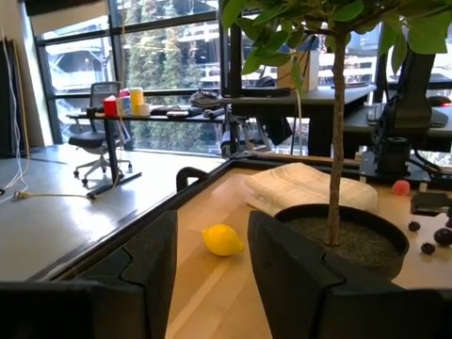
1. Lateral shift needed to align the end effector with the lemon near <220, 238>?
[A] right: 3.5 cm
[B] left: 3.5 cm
A
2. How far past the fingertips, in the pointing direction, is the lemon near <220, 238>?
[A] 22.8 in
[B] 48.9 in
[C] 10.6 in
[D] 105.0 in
C
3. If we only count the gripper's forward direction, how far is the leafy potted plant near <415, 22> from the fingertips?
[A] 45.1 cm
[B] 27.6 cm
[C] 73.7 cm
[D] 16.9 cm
D
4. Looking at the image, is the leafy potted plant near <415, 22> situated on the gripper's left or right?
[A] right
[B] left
A
